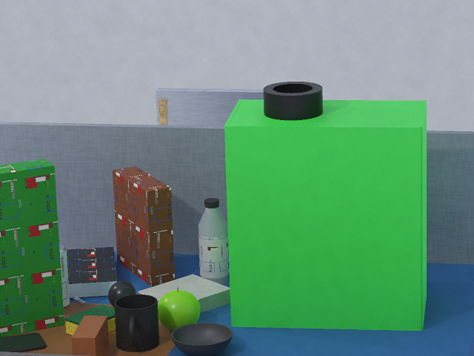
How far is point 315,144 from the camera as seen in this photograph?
3347 mm

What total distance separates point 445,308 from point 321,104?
481 mm

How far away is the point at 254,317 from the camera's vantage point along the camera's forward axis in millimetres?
3463

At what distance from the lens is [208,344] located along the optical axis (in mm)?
3295

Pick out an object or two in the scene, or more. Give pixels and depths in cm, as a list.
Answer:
- bottle (213, 243): 367.5 cm
- bowl (202, 338): 339.2 cm

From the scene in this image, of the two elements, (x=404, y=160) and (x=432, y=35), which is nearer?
(x=404, y=160)

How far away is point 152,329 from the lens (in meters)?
3.37

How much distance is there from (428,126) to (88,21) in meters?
1.34

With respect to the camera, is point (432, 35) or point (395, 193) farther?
point (432, 35)

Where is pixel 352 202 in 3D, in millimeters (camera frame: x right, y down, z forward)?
(215, 46, 3369)

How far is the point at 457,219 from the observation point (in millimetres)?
3811

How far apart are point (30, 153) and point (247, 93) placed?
1.48 m

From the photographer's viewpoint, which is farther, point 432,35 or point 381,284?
point 432,35

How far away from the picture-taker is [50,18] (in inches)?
269.16

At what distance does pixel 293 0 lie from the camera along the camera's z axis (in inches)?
261.85

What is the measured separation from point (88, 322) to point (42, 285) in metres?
0.16

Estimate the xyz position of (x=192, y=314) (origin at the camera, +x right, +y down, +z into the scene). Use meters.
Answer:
(-0.085, 0.259, 3.427)

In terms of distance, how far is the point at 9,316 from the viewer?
11.331 ft
